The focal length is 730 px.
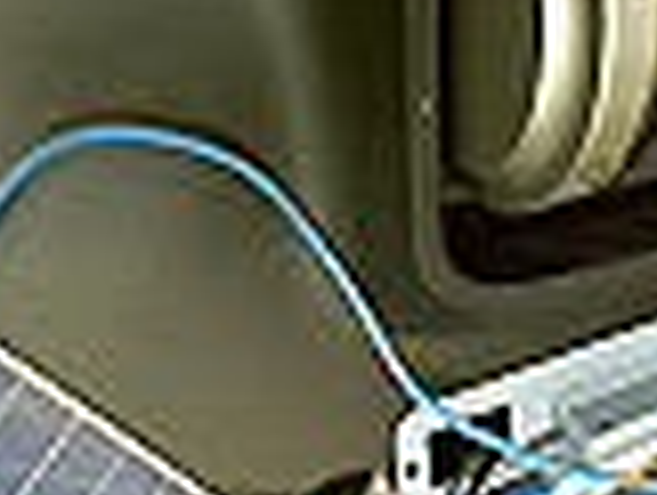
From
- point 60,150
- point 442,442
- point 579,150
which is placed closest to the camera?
point 579,150

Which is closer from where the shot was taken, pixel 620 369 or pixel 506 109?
pixel 506 109

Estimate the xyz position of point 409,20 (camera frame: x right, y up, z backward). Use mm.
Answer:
(23, 63, -199)

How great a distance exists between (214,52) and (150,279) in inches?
2.85

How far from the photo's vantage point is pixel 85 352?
0.24 metres

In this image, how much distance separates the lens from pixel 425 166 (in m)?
0.22

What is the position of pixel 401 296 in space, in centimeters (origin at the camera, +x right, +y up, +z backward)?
(2.7, -1.8, -26.3)

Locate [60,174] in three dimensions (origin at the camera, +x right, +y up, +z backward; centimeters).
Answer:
(-7.3, 2.1, -22.0)

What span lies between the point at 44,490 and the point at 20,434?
0.202ft

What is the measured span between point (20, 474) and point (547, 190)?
0.56 metres

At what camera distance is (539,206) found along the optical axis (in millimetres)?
202

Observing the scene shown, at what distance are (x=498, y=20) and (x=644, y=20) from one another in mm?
38

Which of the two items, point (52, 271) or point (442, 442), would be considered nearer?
point (52, 271)

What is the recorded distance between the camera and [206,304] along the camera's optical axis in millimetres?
247

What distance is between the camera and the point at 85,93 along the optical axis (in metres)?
0.21

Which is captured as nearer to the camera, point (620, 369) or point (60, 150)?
point (60, 150)

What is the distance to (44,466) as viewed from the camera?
0.63 metres

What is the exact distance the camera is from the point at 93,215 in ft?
0.74

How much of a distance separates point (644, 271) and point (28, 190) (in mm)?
215

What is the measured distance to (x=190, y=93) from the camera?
0.22 metres

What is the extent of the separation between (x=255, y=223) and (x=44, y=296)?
0.208 feet

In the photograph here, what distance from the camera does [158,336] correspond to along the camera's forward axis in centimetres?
24.5

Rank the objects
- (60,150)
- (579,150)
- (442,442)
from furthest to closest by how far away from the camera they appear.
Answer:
(442,442)
(60,150)
(579,150)
